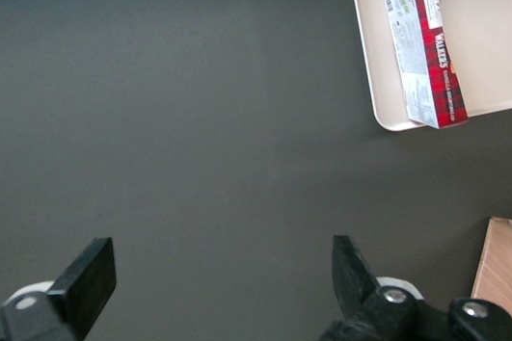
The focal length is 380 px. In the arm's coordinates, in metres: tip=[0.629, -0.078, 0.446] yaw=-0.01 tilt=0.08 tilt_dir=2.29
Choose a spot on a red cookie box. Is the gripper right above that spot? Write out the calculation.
Red cookie box: pixel (425, 43)
Where the gripper would land: (253, 122)
Gap right in the picture ~ 0.222 m
Gap up in the picture ~ 0.111 m
Picture right, in the arm's axes = (cos(yaw), sin(yaw)) = (cos(-0.01), sin(-0.01)) = (1.000, -0.010)
Picture up, in the arm's axes = (-sin(yaw), cos(yaw)) = (0.010, 1.000)
Move = gap right * picture right + gap up * picture up = 0.222 * (1.000, -0.010) + 0.111 * (0.010, 1.000) = (0.223, 0.109) m
Target = tip + move = (0.629, -0.078) + (0.223, 0.109) = (0.852, 0.031) m
Length of the move = sqrt(0.223**2 + 0.109**2) = 0.248 m
Lined up (within 0.02 m)? 0.248 >= 0.02, so no
